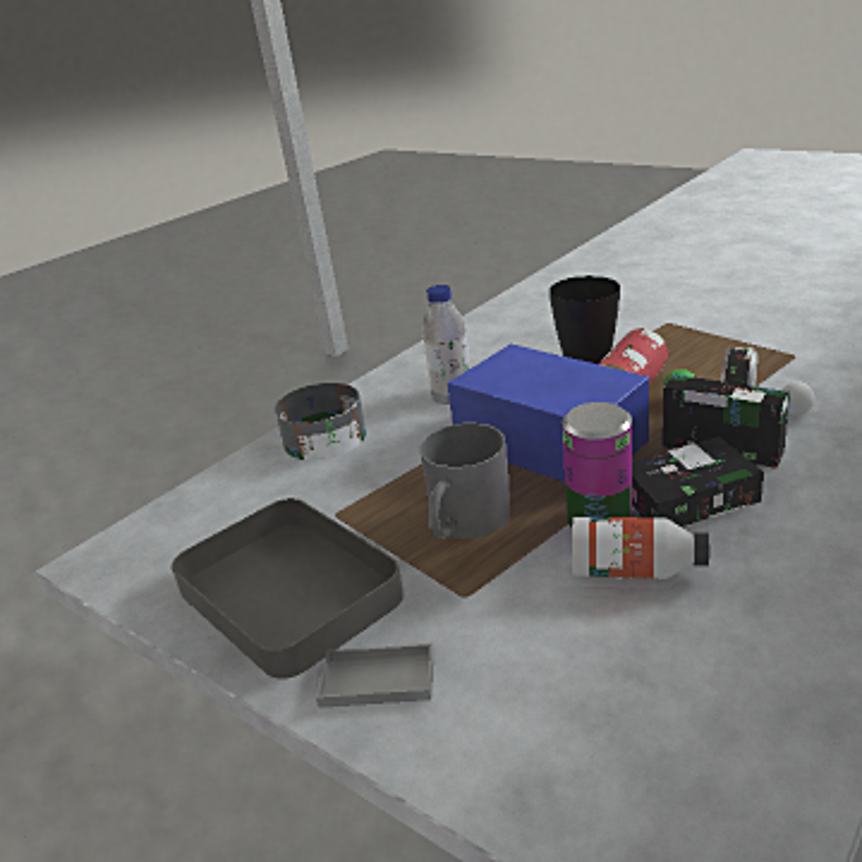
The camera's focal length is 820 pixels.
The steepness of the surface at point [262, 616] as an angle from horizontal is 0 degrees.
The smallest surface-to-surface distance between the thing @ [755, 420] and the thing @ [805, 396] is 74 millimeters.
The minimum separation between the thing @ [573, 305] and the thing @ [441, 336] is 121 millimeters.
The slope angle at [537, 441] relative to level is 90 degrees.
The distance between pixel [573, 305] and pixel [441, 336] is 175 millimeters.
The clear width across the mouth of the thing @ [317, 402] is 102 millimeters.
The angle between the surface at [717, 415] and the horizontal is 90 degrees.
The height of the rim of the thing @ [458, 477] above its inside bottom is 85 millimeters.
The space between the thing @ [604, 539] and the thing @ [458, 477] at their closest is 86 millimeters.
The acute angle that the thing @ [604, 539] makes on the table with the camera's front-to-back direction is 73 degrees.
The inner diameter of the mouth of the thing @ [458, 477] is 82 millimeters.
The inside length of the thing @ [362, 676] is 87 millimeters.
